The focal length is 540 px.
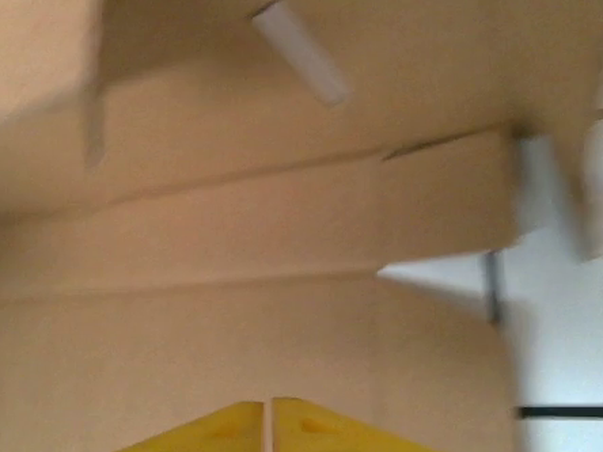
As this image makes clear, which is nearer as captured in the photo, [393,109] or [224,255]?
[393,109]

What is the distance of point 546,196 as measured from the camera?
0.197 m

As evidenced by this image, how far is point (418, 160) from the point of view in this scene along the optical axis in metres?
0.220

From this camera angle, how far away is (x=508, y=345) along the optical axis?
187mm

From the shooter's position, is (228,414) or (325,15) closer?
(228,414)

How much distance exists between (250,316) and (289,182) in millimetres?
62

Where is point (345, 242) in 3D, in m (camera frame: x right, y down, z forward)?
(0.018, 0.007, 0.223)

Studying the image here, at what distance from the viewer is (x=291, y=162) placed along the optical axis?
242 mm

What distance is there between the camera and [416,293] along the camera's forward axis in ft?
0.672

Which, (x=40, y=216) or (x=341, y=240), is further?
(x=40, y=216)

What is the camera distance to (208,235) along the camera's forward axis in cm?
25.4

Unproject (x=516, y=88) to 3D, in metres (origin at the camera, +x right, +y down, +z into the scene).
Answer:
(0.069, -0.044, 0.180)

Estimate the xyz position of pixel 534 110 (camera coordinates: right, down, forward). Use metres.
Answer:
(0.079, -0.039, 0.190)

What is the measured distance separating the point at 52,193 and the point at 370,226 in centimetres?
17.2

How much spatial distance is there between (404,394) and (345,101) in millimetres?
107

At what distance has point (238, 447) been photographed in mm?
72

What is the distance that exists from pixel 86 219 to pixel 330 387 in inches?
6.73

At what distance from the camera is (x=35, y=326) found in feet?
0.935

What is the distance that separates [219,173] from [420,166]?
9.2 cm

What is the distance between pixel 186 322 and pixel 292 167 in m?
0.086

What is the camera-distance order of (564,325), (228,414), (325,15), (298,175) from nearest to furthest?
(228,414) → (325,15) → (564,325) → (298,175)

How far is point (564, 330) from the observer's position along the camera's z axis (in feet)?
0.595

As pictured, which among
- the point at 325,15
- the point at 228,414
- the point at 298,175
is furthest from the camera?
the point at 298,175
